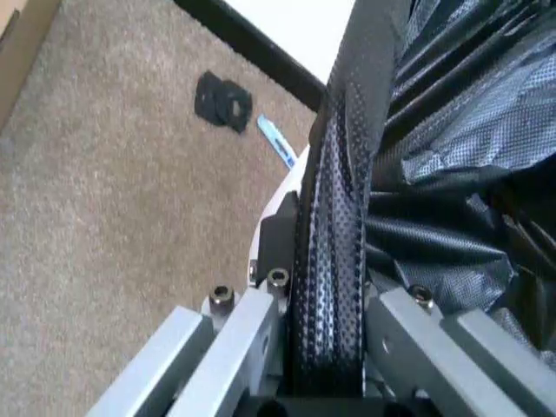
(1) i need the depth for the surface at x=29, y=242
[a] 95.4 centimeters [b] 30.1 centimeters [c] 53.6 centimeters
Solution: [b] 30.1 centimeters
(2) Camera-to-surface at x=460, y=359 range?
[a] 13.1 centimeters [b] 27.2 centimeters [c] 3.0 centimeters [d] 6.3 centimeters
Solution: [d] 6.3 centimeters
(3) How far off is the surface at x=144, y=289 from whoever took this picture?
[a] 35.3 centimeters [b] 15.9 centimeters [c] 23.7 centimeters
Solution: [a] 35.3 centimeters
